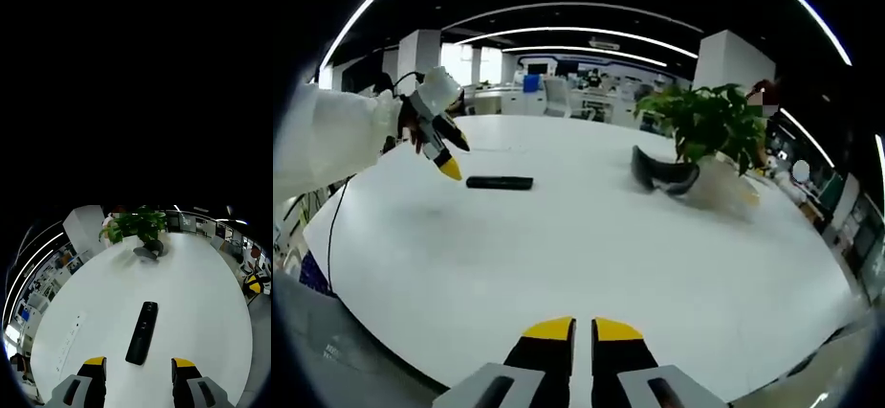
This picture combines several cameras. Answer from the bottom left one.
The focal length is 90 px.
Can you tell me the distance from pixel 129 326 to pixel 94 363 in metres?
0.140

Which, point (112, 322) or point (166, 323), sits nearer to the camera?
point (166, 323)

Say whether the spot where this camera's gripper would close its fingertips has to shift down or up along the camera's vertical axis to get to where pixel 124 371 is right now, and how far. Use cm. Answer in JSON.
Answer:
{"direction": "down", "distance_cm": 7.3}

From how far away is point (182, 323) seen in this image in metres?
0.192

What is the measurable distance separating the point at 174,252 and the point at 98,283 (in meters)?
0.434

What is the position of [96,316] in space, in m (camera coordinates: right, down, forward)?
(-0.132, 0.009, 0.253)

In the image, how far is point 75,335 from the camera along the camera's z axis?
0.234 metres

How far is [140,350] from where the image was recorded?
0.556 feet

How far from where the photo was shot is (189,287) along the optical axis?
24.3 cm

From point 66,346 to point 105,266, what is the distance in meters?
0.457

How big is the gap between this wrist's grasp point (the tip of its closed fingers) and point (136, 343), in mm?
54

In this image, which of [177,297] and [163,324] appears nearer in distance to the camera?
[163,324]

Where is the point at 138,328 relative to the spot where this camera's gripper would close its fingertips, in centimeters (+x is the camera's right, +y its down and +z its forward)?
(-0.1, -1.7, 7.0)

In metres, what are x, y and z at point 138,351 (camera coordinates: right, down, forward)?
(-0.004, 0.076, 0.168)

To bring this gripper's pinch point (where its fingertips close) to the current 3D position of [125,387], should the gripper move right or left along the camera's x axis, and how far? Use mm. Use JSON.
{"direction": "left", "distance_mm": 27}

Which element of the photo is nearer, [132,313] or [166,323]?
[166,323]

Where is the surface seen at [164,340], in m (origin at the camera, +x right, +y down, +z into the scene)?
(0.052, 0.059, 0.180)

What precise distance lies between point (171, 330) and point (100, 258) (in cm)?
72.6

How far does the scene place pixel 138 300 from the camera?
0.251m

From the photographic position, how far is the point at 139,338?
0.182m

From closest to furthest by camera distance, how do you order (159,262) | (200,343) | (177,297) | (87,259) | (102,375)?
(102,375)
(200,343)
(177,297)
(159,262)
(87,259)

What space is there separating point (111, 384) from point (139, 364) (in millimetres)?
87

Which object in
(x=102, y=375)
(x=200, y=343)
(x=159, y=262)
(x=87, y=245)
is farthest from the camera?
(x=87, y=245)

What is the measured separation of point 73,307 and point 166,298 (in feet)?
1.203

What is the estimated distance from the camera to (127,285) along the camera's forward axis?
29.7cm

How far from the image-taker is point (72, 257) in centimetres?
167.7

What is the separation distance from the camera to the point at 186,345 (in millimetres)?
164
